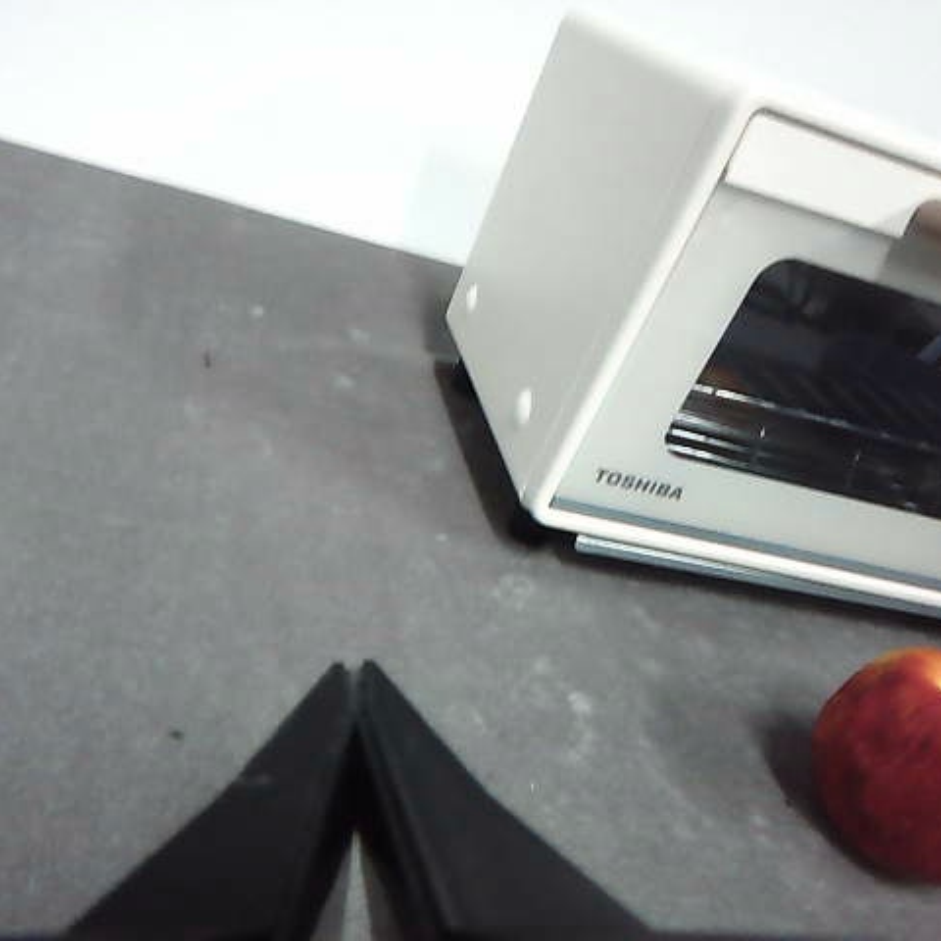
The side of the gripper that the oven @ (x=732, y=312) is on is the right.
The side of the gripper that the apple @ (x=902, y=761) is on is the right.
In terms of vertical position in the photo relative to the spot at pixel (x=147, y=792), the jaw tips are further up.
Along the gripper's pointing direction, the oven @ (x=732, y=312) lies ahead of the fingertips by 22.7 cm.
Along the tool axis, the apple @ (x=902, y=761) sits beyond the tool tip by 13.0 cm.
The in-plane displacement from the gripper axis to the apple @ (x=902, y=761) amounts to 17.3 cm to the right and 11.6 cm down.
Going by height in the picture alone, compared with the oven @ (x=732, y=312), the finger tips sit lower.
